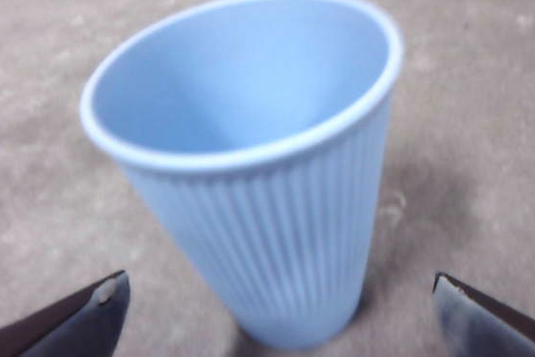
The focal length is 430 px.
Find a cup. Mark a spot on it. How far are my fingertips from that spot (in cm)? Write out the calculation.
Where the fingertips would meet: at (283, 282), depth ≈ 13.4 cm
Cup: at (255, 180), depth ≈ 9.1 cm
Ahead = object depth - fingertip depth = 9.1 - 13.4 = -4.3 cm
Right of the fingertips ≈ -0.6 cm
Down from the fingertips ≈ -3.0 cm
Straight-line distance = sqrt(ahead^2 + right^2 + down^2) = sqrt((-4.3)^2 + (-0.6)^2 + (-3.0)^2) = 5.3 cm
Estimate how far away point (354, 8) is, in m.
0.125
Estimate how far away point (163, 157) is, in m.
0.090
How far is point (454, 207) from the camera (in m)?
0.205
